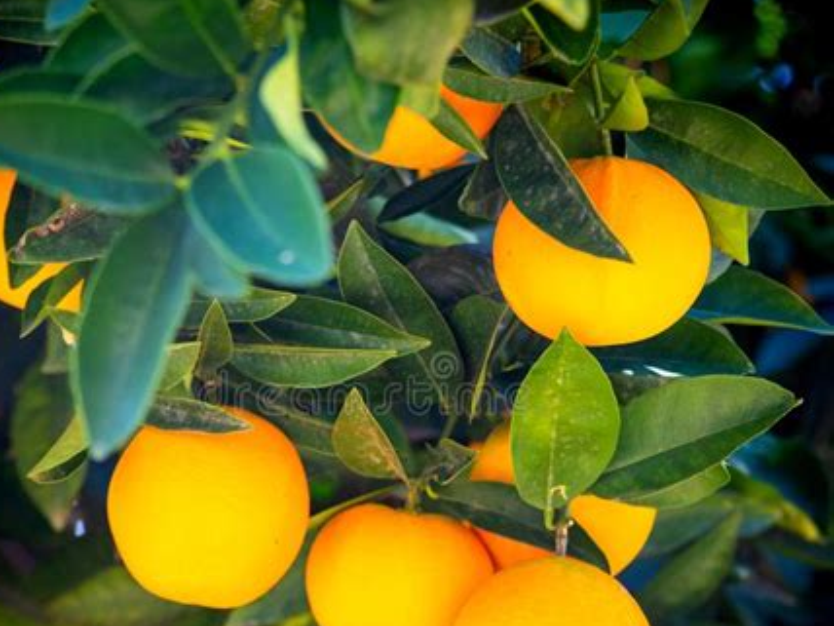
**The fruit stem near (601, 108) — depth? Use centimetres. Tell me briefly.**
The camera is 75.4 cm from the fruit stem near (601, 108).

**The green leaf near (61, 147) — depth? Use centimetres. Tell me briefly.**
The depth is 56.4 cm.

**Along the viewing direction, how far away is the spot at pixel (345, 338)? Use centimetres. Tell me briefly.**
Estimated at 76.2 cm.

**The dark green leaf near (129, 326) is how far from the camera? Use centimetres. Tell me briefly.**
Roughly 57.0 cm from the viewpoint.

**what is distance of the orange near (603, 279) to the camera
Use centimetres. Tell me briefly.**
The camera is 70.9 cm from the orange near (603, 279).

